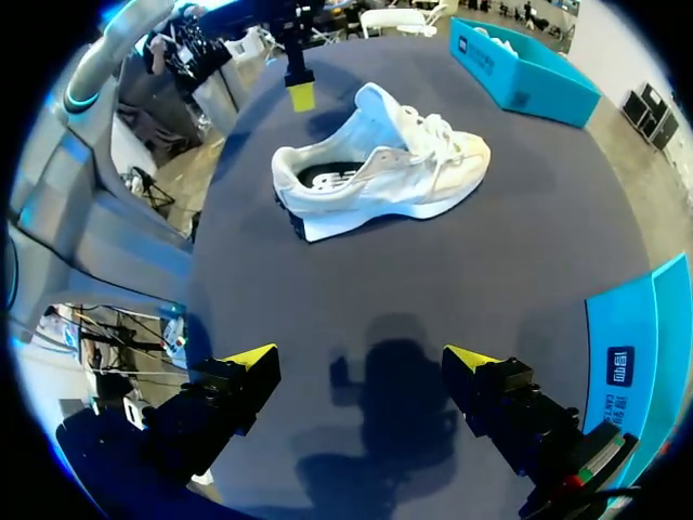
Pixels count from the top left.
Input: Where along the depth axis is the dark table at (433,271), counting from the camera in m?
Output: 0.267m
Input: Pick the farther one: the spot at (462,418) or the spot at (225,208).
Output: the spot at (225,208)
Input: Is the spot at (440,364) more remote from the camera than the spot at (331,117)?
Output: nope
Input: I want the one farther from the camera, the spot at (197,241) or the spot at (390,118).
Output: the spot at (197,241)
